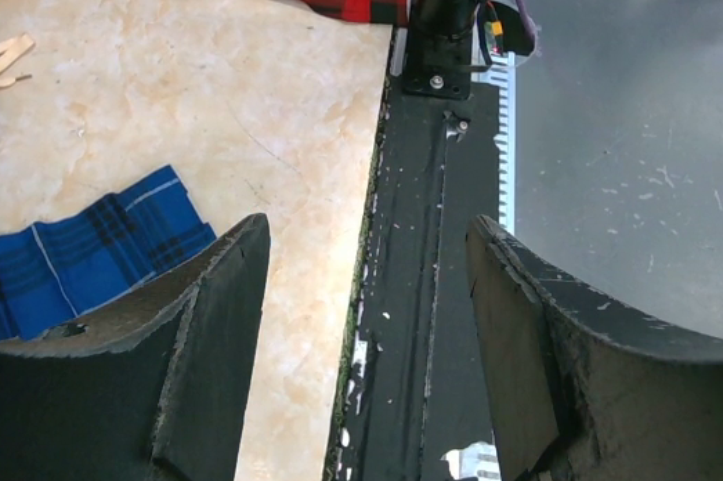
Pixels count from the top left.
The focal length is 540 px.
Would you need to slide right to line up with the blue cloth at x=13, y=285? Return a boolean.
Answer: false
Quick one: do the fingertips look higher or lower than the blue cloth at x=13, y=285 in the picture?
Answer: The fingertips are higher in the picture.
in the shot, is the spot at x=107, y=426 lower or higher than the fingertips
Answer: In the shot, the spot at x=107, y=426 appears lower than the fingertips.
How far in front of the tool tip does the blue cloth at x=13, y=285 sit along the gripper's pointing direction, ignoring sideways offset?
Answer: About 0.11 m along the axis.
